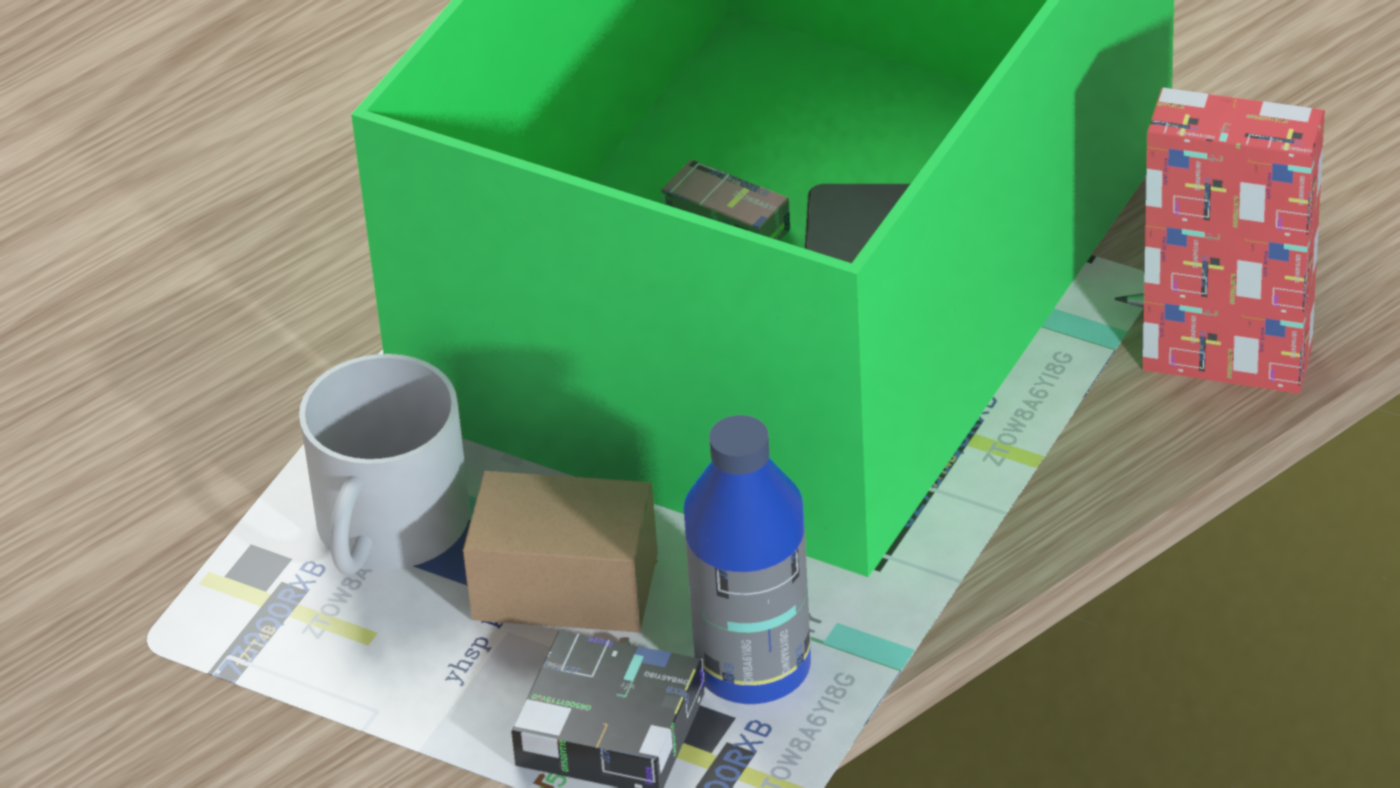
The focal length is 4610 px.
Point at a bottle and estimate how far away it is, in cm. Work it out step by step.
Location: (747, 569)
Edge pixels: (687, 563), (805, 555)
Size in the image = √((805 - 687)² + (563 - 555)²) = 118 px
Real size ≈ 6.1 cm
Depth = focal length · real size / size in the image = 4610 · 6.1 / 118 = 238.3 cm
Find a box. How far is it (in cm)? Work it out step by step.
Location: (561, 551)
Edge pixels: (465, 544), (656, 558)
Size in the image = √((656 - 465)² + (558 - 544)²) = 192 px
Real size ≈ 10.5 cm
Depth = focal length · real size / size in the image = 4610 · 10.5 / 192 = 252.1 cm
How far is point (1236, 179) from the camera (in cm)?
247.2
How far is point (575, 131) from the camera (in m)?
2.69
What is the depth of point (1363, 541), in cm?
363.5
